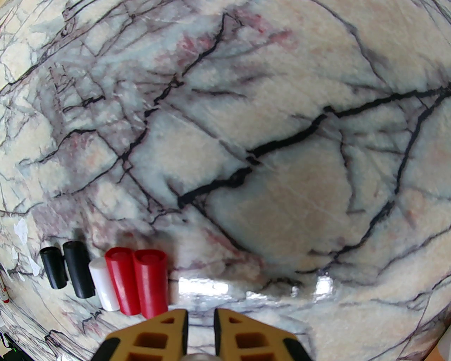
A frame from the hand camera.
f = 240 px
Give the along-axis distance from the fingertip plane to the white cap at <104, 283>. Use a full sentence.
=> The approach depth from the fingertips to the white cap at <104, 283> is about 20 millimeters.
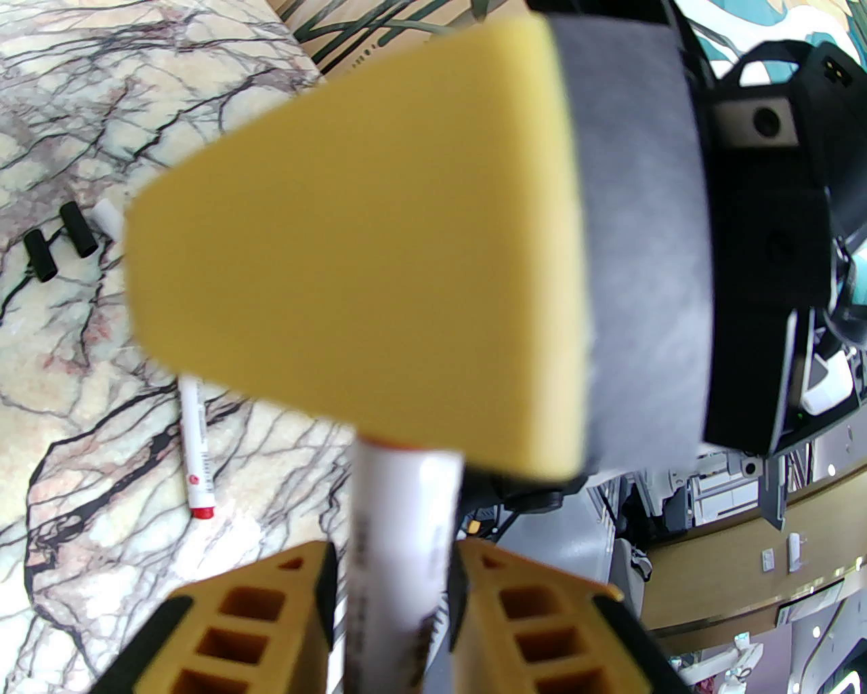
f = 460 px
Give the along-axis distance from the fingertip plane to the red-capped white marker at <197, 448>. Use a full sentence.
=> The approach depth from the fingertips to the red-capped white marker at <197, 448> is about 129 millimeters.
